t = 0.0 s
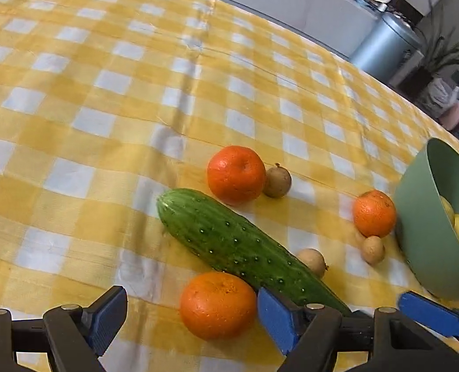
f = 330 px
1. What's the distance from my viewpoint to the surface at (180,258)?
20.6 cm.
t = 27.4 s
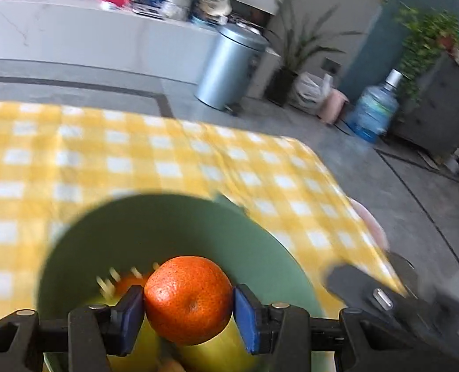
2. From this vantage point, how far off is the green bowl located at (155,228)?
25.3 cm.
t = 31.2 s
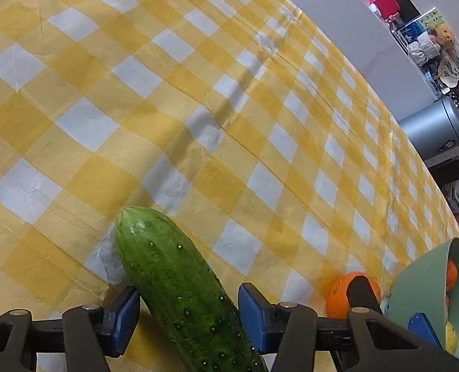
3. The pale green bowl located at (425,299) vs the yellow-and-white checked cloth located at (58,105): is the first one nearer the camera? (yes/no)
No.
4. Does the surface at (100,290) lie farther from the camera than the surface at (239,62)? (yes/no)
No.
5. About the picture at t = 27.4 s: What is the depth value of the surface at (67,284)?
18.4 cm.
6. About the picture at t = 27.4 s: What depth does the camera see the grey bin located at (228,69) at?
145.0 cm.
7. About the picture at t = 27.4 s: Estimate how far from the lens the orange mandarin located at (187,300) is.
12.5 cm.
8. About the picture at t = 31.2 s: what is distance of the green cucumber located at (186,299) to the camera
13.1 cm.
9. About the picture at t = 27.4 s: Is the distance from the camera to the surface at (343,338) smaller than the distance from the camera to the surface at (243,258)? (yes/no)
Yes.
